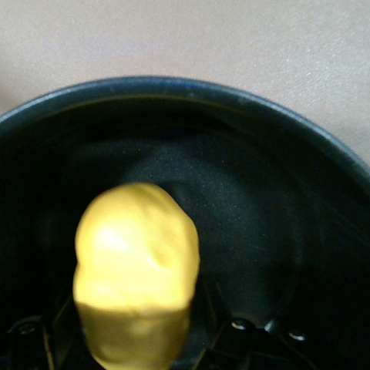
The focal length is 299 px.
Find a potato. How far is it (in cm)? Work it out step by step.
Position in the image: (135, 274)
Edge pixels: (74, 273), (196, 279)
Size in pixels = √((196 − 74)² + (279 − 273)²) = 122 px
Actual size ≈ 5.0 cm
Distance from the camera = focal length × actual size / size in pixels = 299 × 5.0 / 122 = 12.3 cm
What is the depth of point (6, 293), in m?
0.146
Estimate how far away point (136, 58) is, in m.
0.155
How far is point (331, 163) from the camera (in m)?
0.077
